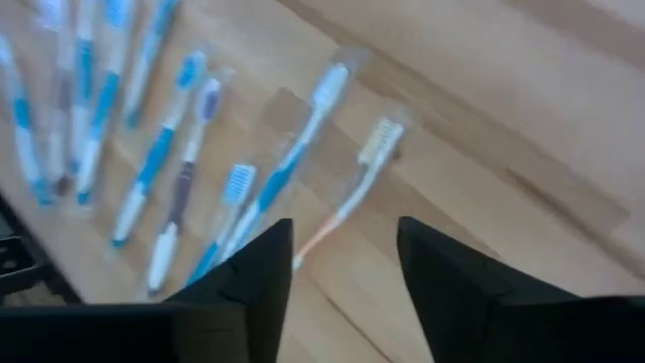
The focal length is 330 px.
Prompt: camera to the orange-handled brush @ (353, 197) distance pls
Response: I'd estimate 8 in.

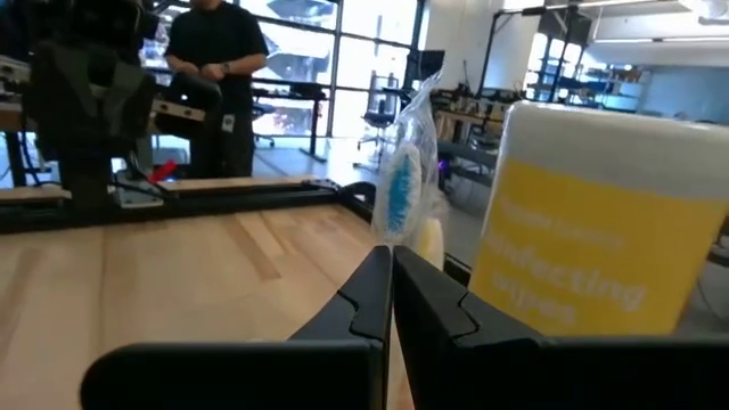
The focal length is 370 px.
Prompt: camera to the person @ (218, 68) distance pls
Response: I'd estimate 76 in.

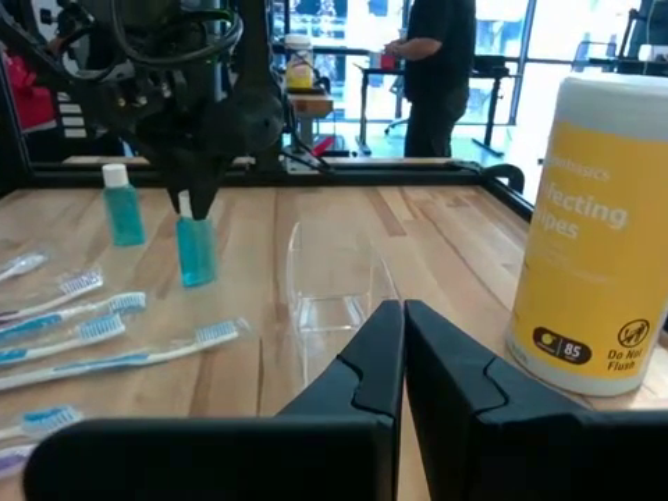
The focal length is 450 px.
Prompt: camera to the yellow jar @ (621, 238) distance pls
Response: I'd estimate 10 in.

